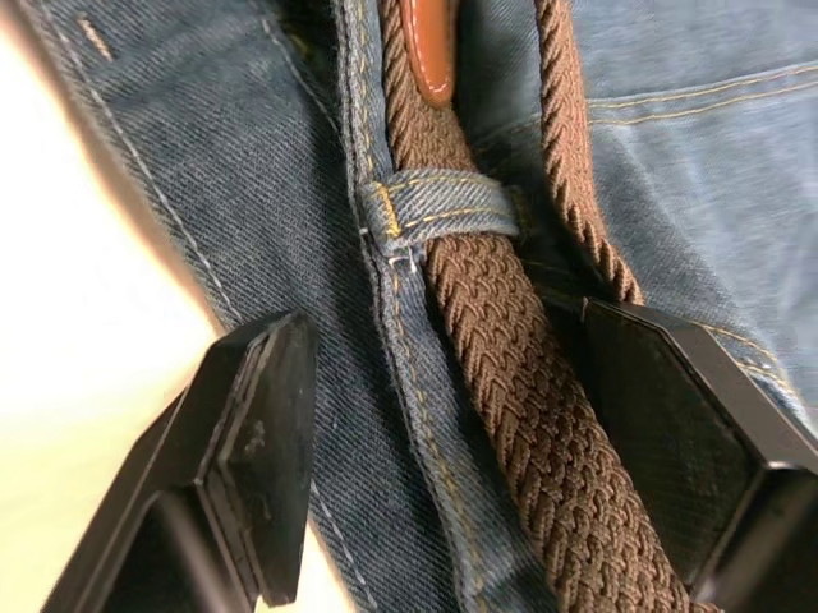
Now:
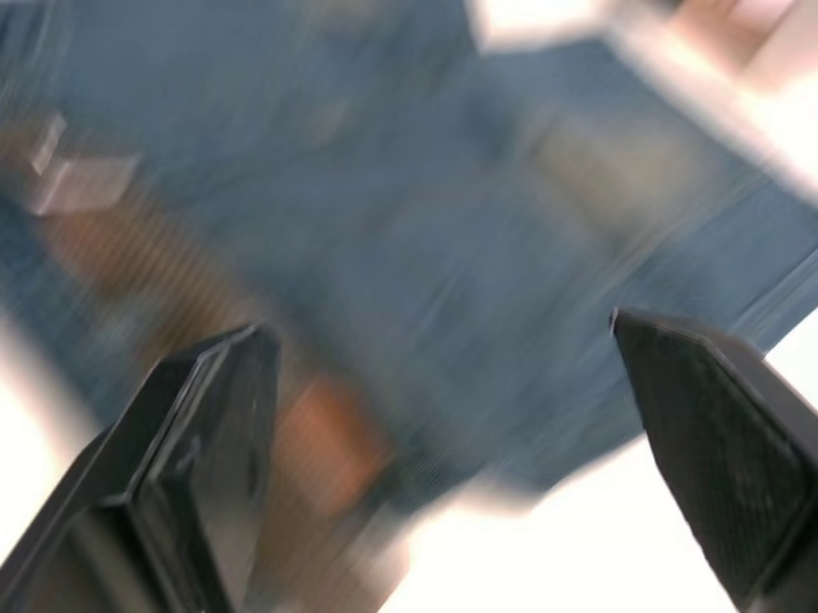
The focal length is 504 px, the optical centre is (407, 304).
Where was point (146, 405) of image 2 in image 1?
on the gripper
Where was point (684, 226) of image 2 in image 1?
out of view
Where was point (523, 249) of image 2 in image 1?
out of view
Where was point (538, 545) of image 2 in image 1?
out of view
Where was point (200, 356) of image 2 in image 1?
on the gripper
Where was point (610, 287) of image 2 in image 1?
out of view
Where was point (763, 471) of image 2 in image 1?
on the gripper
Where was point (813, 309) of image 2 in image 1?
out of view
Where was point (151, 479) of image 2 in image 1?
on the gripper
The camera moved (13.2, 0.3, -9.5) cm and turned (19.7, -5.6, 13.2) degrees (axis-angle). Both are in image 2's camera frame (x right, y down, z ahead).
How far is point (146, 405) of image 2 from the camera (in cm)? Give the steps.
Match in image 1: it moves with the camera, so can't triangulate
Depth ≈ 6.4 cm
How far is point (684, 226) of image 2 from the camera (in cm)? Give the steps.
Match in image 1: out of view, so can't triangulate
Depth ≈ 31.9 cm
